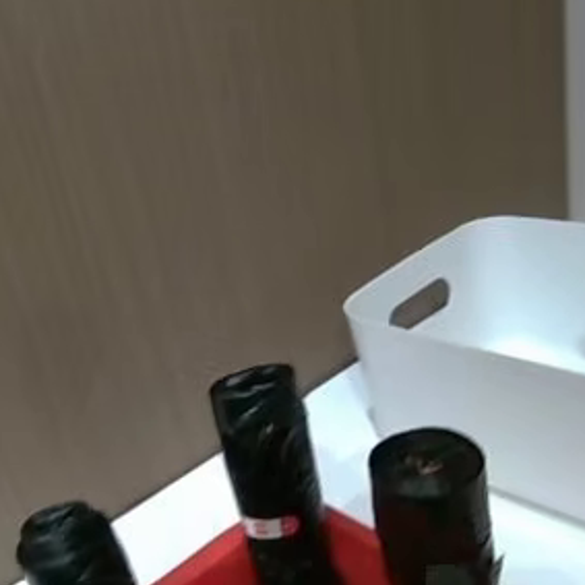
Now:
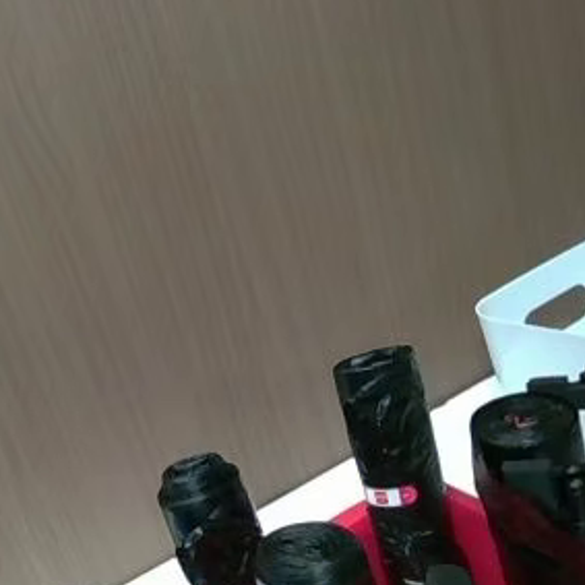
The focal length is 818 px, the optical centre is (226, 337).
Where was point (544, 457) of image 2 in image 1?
[453, 509]
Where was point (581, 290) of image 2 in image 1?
[442, 284]
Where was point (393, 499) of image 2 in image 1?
[274, 530]
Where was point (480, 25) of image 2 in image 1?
[350, 3]
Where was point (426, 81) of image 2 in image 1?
[295, 60]
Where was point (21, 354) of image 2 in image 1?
out of view
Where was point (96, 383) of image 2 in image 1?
out of view
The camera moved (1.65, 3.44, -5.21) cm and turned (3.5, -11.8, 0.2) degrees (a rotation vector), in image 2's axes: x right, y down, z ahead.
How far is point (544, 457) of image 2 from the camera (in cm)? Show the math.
Same point in image 1: (453, 509)
Lens distortion: small
Without the rotation = (453, 509) rotated by (-3.5, 11.8, -0.2) degrees = (655, 578)
Parallax in y = 578 − 457 = 121 px
Pixels from centre = 578 − 337 = 241 px
Depth = (focal length × move down − pixels from centre × move ahead) / parallax = (818 × 3.44 − 241 × (-5.21)) / 121 = (2813.92 − (-1255.61)) / 121 = 4069.53 / 121 = 33.6 cm
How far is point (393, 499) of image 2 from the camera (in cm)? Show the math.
Same point in image 1: (274, 530)
Lens distortion: small
Without the rotation = (274, 530) rotated by (-3.5, 11.8, -0.2) degrees = (451, 591)
Parallax in y = 591 − 499 = 92 px
Pixels from centre = 591 − 337 = 254 px
Depth = (focal length × move down − pixels from centre × move ahead) / parallax = (818 × 3.44 − 254 × (-5.21)) / 92 = (2813.92 − (-1323.34)) / 92 = 4137.26 / 92 = 45.0 cm
